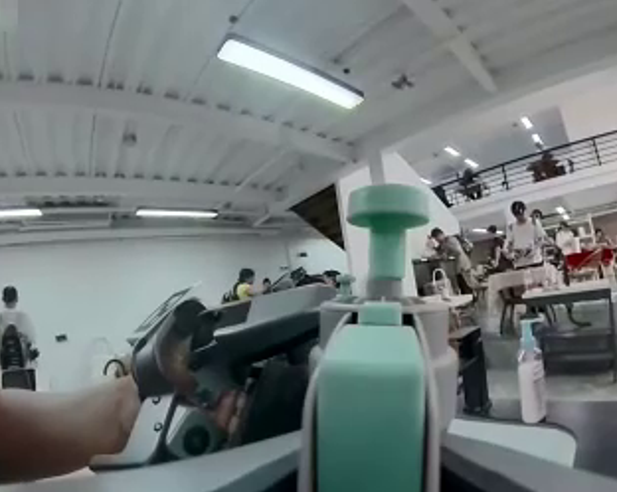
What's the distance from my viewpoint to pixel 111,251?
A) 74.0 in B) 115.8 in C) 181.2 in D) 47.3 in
C)
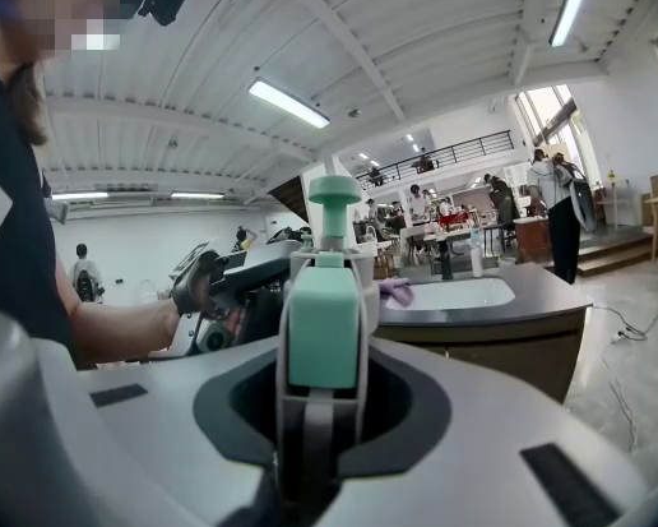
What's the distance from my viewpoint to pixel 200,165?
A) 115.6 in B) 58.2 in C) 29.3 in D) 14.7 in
A)
